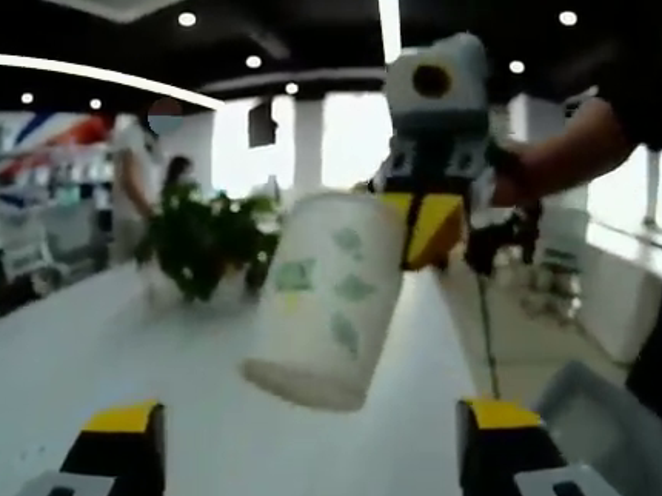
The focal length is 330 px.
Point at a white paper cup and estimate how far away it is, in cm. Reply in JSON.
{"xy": [336, 276], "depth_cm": 12.9}
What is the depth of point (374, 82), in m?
4.650
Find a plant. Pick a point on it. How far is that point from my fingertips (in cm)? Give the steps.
Where the fingertips would meet: pixel (297, 392), depth ≈ 12.4 cm
Plant: pixel (202, 241), depth ≈ 66.5 cm
Forward = object depth - fingertip depth = 66.5 - 12.4 = 54.1 cm
Right of the fingertips ≈ -21.0 cm
Down from the fingertips ≈ -10.2 cm
Distance = sqrt(forward^2 + right^2 + down^2) = sqrt(54.1^2 + (-21.0)^2 + (-10.2)^2) = 58.9 cm
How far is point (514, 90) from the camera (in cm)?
376.5
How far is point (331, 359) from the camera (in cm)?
11.5
